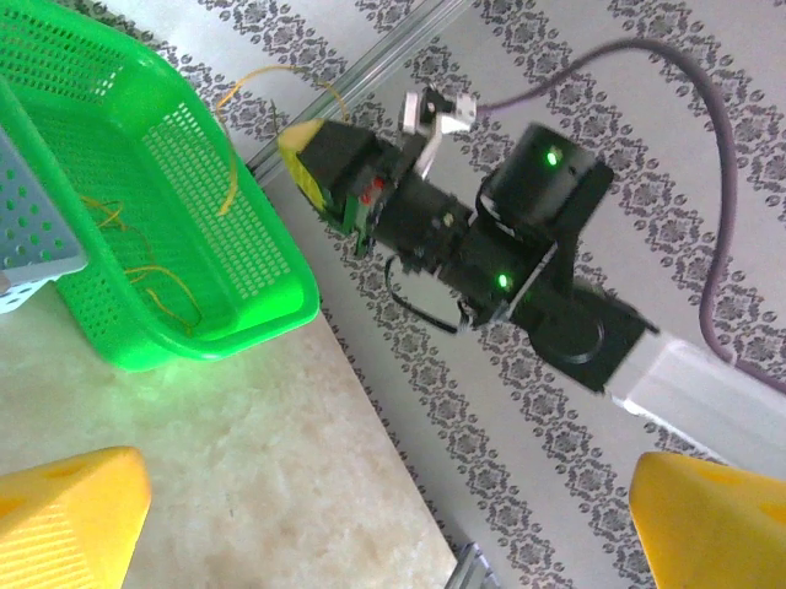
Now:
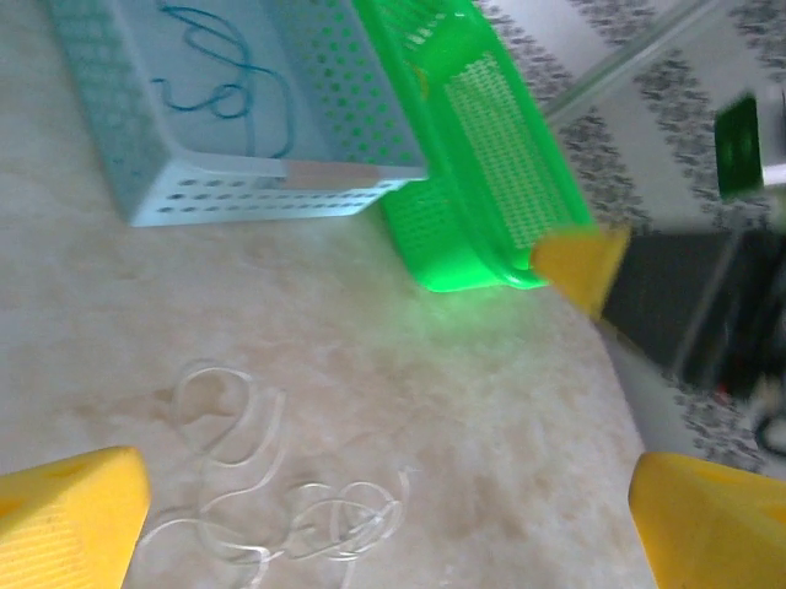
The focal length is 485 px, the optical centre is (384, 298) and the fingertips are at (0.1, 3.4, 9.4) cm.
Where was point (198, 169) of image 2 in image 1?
out of view
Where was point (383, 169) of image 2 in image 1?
[16, 273]
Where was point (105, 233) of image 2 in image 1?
out of view
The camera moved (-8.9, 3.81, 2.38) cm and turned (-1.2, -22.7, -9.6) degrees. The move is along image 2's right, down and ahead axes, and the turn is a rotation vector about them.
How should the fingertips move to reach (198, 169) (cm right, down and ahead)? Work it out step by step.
In image 1: out of view, so can't triangulate
Depth by eye ≈ 22.5 cm
Right of the camera = (x - centre x) * depth / focal length = (198 - 384) * 22.5 / 485 = -8.6 cm
Down from the camera = (y - centre y) * depth / focal length = (169 - 298) * 22.5 / 485 = -6.0 cm
From the fingertips = (right, down, depth) - fingertips = (-8.6, -6.0, 22.5) - (0.1, 3.4, 9.4) = (-8.7, -9.4, 13.1) cm
Would closing now pinch that exact spot? no
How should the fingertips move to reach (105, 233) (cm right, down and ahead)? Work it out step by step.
In image 1: out of view, so can't triangulate
Depth by eye ≈ 26.5 cm
Right of the camera ≈ -15.5 cm
Down from the camera ≈ -3.6 cm
From the fingertips = (right, down, depth) - fingertips = (-15.5, -3.6, 26.5) - (0.1, 3.4, 9.4) = (-15.6, -7.0, 17.1) cm
Would closing now pinch that exact spot? no
